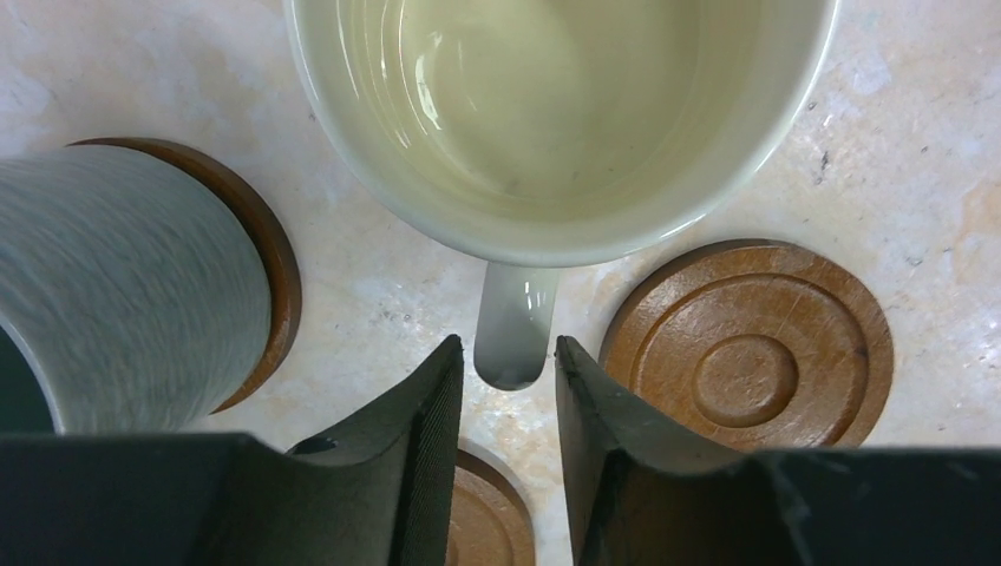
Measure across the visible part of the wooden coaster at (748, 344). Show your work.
Physical size ≈ 10.6 cm
Edges: (640, 284), (883, 406)
Apparent size = √((883 − 640)² + (406 − 284)²) = 272 px
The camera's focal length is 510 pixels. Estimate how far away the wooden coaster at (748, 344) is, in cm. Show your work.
Depth = focal length × physical size ÷ apparent size = 510 × 10.6 ÷ 272 = 19.9 cm
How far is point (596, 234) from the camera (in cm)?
9.4
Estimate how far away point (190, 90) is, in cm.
17.7
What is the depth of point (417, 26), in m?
0.158
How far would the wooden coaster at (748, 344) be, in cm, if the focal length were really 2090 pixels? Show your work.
Depth = focal length × physical size ÷ apparent size = 2090 × 10.6 ÷ 272 = 81.4 cm
